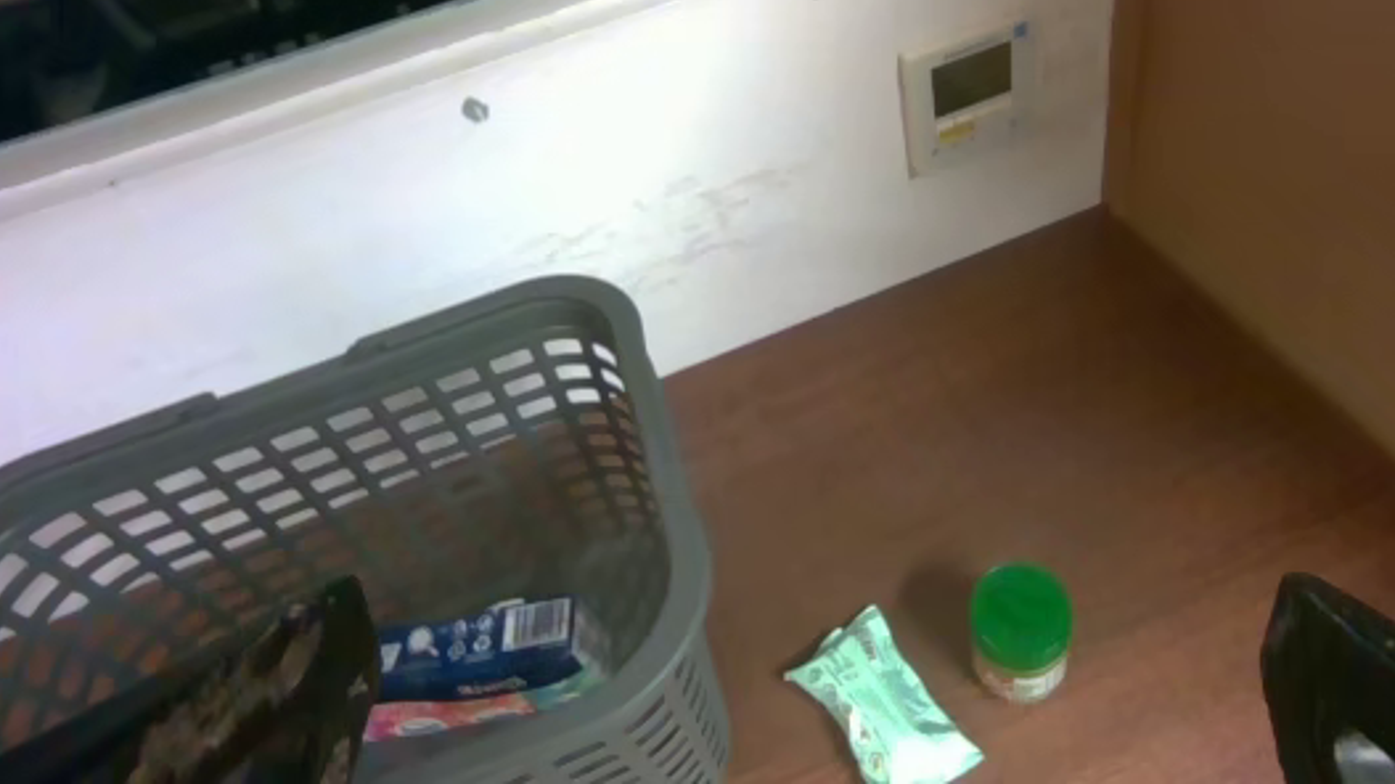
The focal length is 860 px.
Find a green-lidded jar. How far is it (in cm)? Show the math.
Position in the image: (1020, 607)
Opposite edges: (1021, 565), (1021, 700)
Size in the image = 700 - 565 = 135 px
Physical size: about 9.1 cm
Distance = focal length * physical size / size in the image = 860 * 9.1 / 135 = 58.0 cm
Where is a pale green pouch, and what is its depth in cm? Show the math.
Position in the image: (877, 708)
Opposite edges: (847, 740), (922, 685)
Size in the image = sqrt((922 - 847)^2 + (740 - 685)^2) = 93 px
Physical size: about 6.5 cm
Distance = focal length * physical size / size in the image = 860 * 6.5 / 93 = 60.1 cm
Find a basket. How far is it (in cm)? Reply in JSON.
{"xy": [448, 467], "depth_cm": 61.8}
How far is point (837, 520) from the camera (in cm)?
71.8
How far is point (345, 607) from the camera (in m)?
0.085
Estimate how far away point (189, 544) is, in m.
0.578
